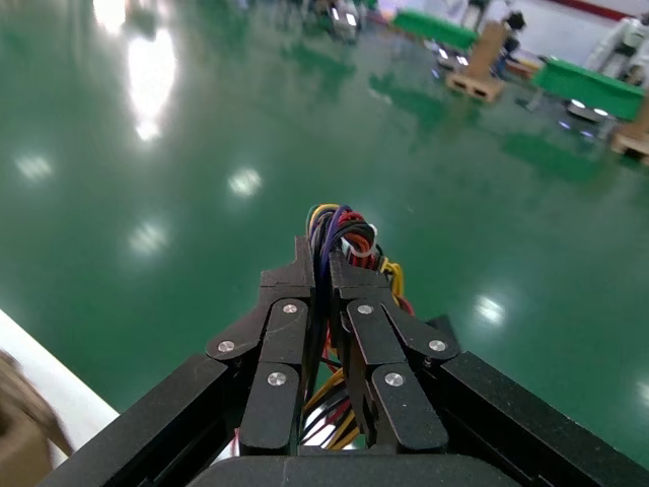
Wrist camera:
Which has the larger depth value, the surface at (x=641, y=127) or the surface at (x=636, y=337)?
=> My answer is the surface at (x=641, y=127).
Which has the larger depth value, the surface at (x=523, y=286) or the surface at (x=140, y=257)?
=> Farther: the surface at (x=523, y=286)
Estimate the camera's range to the surface at (x=138, y=378). (Unit: feet)
=> Around 5 ft.
Distance of the surface at (x=519, y=301) from the lens (feet)?
=> It's about 8 ft away.
How far from the surface at (x=237, y=250) is the surface at (x=523, y=286) (feet)?
=> Looks like 5 ft.
Compute the depth of the surface at (x=237, y=250) in camera coordinates. (Unit: feet)
=> Somewhere near 7 ft.
Can you measure the surface at (x=138, y=378) to the surface at (x=519, y=301) (feet)?
=> It comes to 6 ft.
